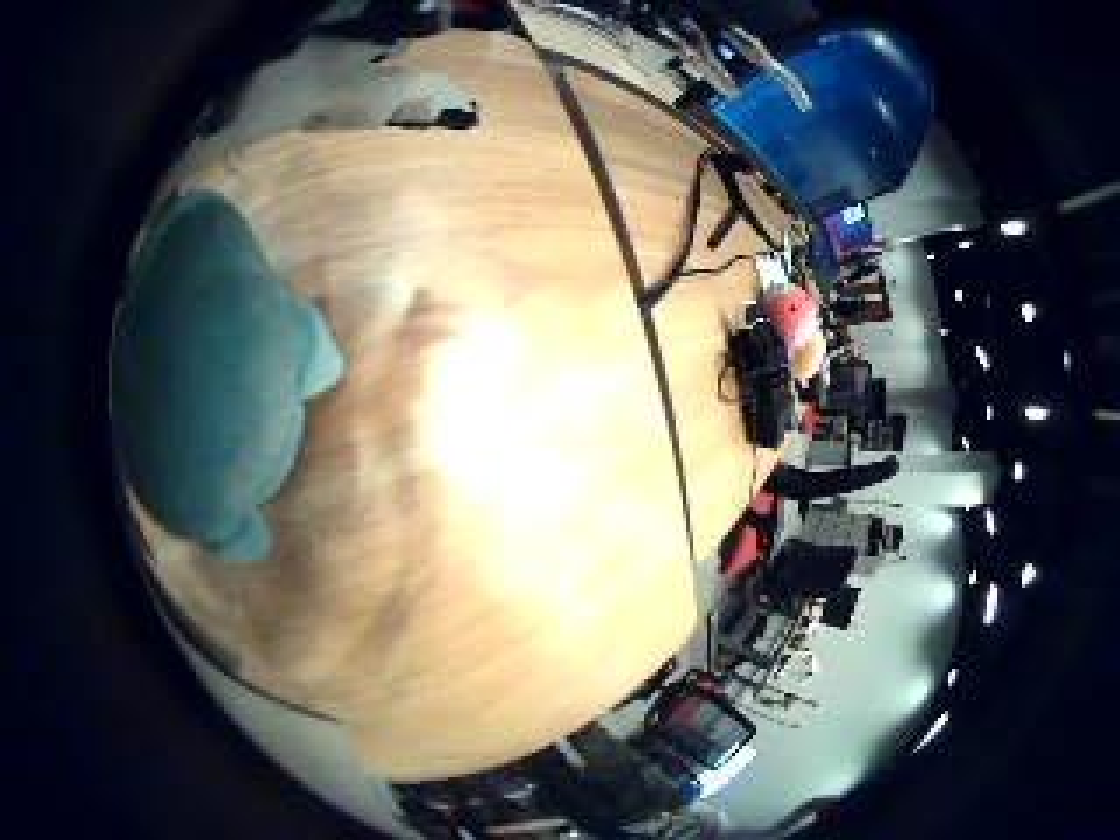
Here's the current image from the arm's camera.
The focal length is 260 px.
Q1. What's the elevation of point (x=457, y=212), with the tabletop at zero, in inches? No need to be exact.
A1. 0 in

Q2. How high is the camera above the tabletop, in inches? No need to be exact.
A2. 5 in

